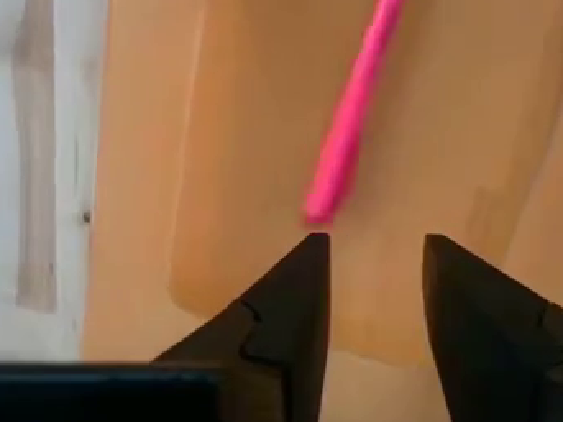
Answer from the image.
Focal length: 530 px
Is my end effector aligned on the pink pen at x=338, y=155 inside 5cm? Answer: Yep.
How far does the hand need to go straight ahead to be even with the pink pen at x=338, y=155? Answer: ~14.3cm.
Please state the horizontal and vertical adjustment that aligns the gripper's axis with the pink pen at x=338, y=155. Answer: Left 1.0cm; down 2.5cm.
